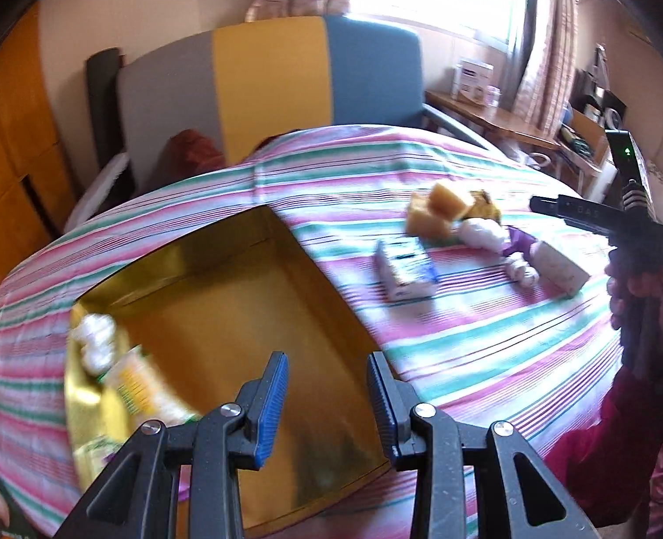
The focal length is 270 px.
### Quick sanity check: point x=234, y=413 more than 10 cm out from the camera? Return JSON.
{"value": false}

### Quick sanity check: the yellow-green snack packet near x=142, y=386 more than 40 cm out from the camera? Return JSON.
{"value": false}

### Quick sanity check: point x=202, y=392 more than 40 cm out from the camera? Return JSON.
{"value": false}

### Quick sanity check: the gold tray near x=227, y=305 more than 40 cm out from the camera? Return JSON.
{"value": false}

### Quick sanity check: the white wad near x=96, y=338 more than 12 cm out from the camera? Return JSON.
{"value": true}

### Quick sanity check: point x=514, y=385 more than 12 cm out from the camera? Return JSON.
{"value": true}

